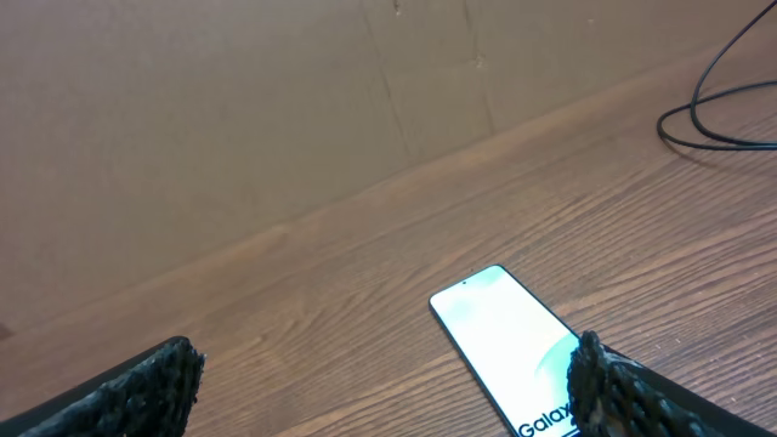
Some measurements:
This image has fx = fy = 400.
From the fingertips, the distance to the phone comes to twenty-two centimetres.
